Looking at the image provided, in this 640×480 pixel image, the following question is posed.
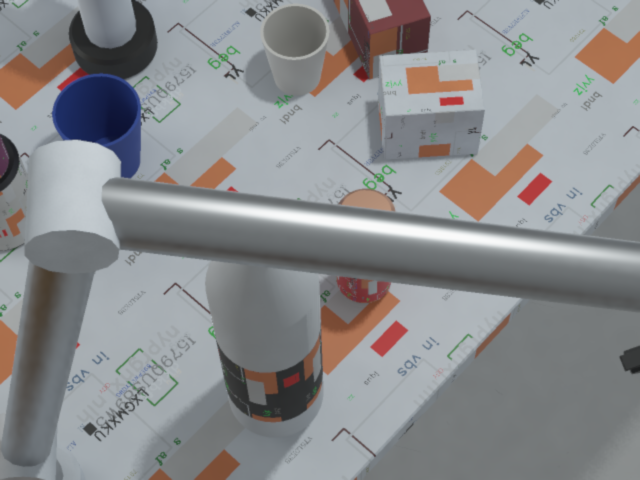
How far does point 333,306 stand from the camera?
1292mm

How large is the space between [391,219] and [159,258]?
589 mm

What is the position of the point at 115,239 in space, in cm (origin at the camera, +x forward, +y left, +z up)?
(75.2, 11.3, 0.0)

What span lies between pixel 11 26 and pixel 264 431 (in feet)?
1.776

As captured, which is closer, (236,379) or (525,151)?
(236,379)

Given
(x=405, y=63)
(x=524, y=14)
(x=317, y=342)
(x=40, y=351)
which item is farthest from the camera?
(x=524, y=14)

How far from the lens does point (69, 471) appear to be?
1184 mm

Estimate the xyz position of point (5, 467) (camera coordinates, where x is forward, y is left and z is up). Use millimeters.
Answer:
(1095, 254, -183)

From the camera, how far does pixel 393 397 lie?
1.248 metres

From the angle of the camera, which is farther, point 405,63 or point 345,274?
point 405,63

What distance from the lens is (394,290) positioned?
4.262 ft

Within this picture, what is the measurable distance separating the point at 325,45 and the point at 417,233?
614 millimetres

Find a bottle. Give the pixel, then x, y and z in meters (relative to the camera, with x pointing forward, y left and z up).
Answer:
(268,344), at (1.046, 0.040, -0.080)

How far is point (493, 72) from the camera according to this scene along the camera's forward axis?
1415mm

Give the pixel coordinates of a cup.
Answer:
(295,40)

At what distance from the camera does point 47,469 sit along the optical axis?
1.104 m

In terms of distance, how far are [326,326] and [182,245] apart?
538mm

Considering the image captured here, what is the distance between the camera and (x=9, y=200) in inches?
49.43

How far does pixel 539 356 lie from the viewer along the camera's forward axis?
2185mm
